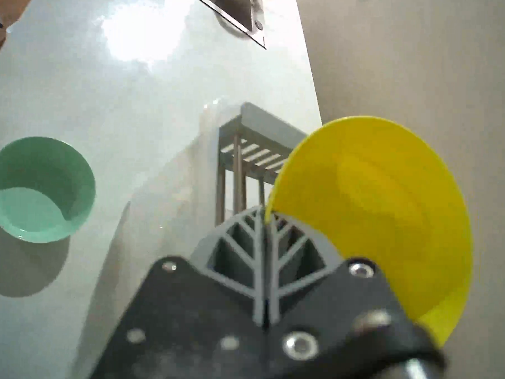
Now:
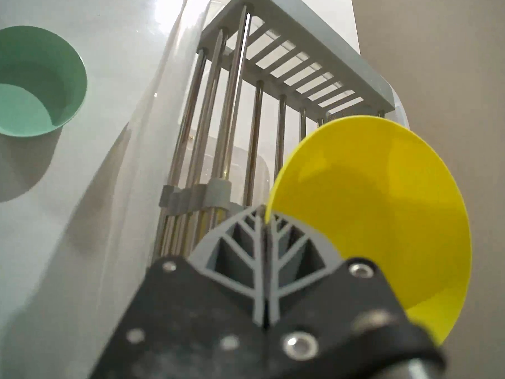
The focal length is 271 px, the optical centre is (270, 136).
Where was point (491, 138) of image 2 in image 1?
hidden
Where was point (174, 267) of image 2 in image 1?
on the gripper
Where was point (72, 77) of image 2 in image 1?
[79, 176]
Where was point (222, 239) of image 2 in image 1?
on the gripper
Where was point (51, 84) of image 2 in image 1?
[60, 182]
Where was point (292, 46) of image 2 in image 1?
[272, 150]
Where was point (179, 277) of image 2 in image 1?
on the gripper
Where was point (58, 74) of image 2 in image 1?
[65, 172]
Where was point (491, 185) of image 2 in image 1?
hidden
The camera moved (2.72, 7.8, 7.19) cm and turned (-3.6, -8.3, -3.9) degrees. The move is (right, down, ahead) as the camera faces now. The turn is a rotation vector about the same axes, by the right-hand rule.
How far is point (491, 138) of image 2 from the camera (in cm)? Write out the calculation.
In image 1: hidden, so can't triangulate
Depth ~ 74.5 cm
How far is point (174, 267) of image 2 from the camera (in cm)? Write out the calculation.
In image 1: it moves with the camera, so can't triangulate
Depth ~ 7.5 cm
